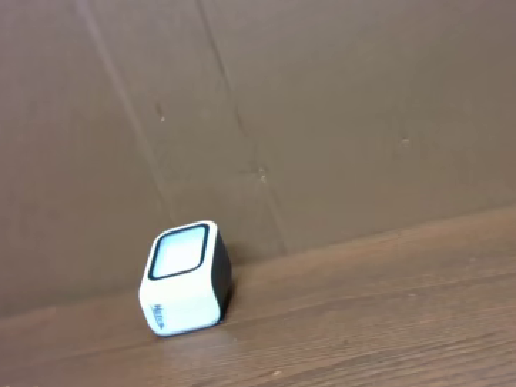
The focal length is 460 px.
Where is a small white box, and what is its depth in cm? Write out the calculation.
Position in the image: (184, 286)
Edge pixels: (140, 288), (230, 268)
Apparent size = sqrt((230 - 140)^2 + (288 - 268)^2) = 92 px
Physical size ≈ 11.1 cm
Depth = focal length * physical size / apparent size = 460 * 11.1 / 92 = 55.5 cm
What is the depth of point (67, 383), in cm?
51.8
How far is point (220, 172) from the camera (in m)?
0.629
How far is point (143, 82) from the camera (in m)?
0.587
